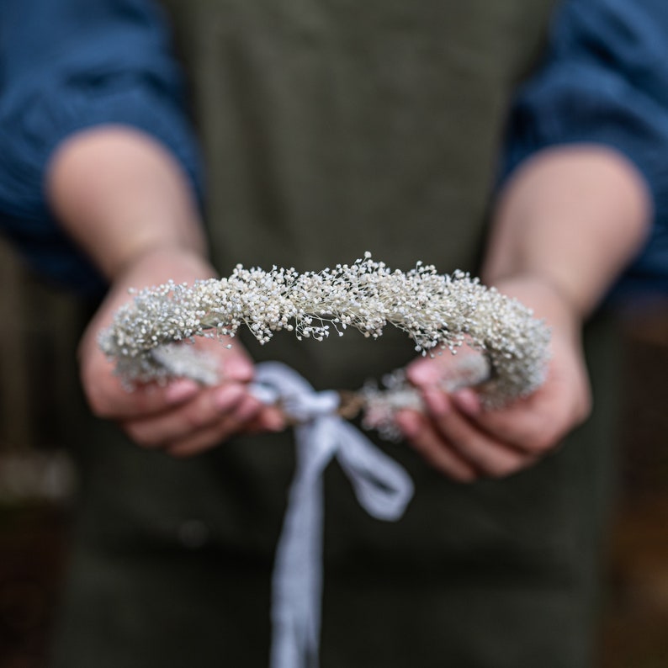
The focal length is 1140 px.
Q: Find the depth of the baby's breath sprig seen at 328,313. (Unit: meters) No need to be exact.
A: 0.49 meters.
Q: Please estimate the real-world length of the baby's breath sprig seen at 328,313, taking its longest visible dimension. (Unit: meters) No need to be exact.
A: 0.18 meters.
